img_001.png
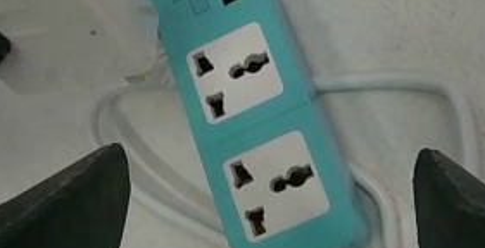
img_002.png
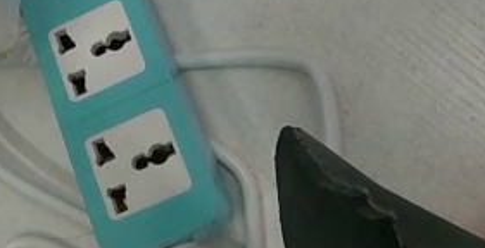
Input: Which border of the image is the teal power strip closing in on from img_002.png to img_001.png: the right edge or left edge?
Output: right edge
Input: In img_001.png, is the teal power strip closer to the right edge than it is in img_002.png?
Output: yes
